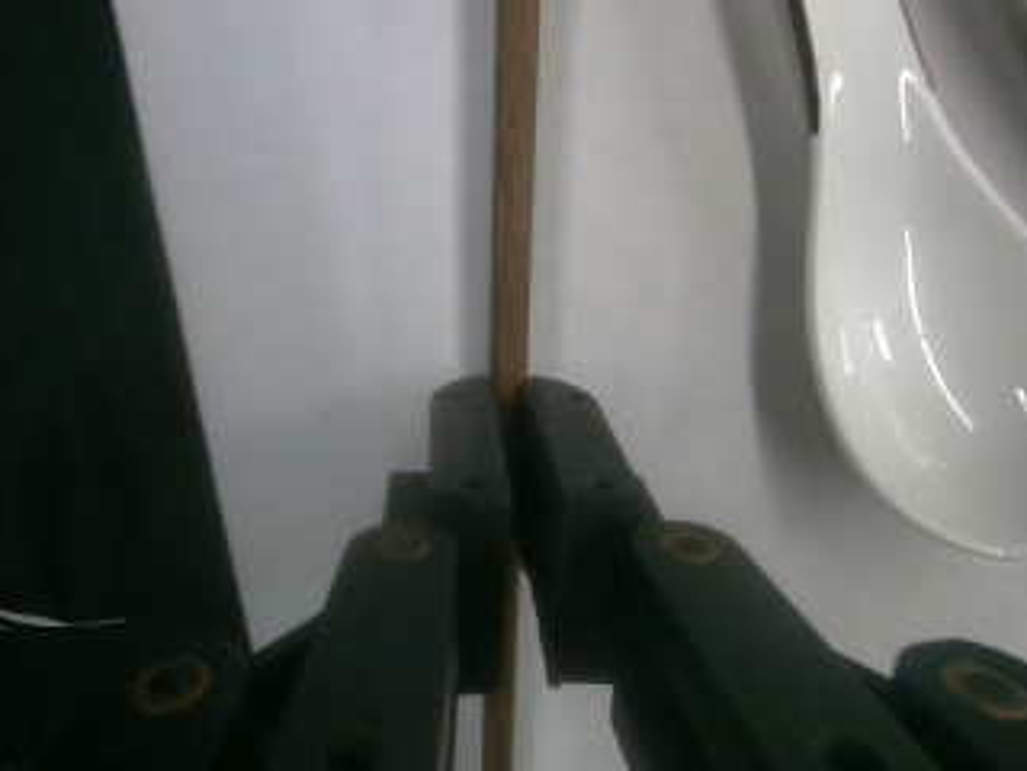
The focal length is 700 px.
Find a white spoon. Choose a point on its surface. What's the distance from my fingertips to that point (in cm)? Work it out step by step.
Where the fingertips would meet: at (500, 426), depth ~ 11.2 cm
White spoon: at (967, 364), depth ~ 10.4 cm
Ahead = object depth - fingertip depth = 10.4 - 11.2 = -0.8 cm
Right of the fingertips ~ 7.0 cm
Down from the fingertips ~ -1.0 cm
Distance = sqrt(ahead**2 + right**2 + down**2) = sqrt((-0.8)**2 + 7.0**2 + (-1.0)**2) = 7.1 cm
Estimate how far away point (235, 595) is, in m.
0.120
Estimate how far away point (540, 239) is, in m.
0.113
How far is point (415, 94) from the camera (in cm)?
10.9
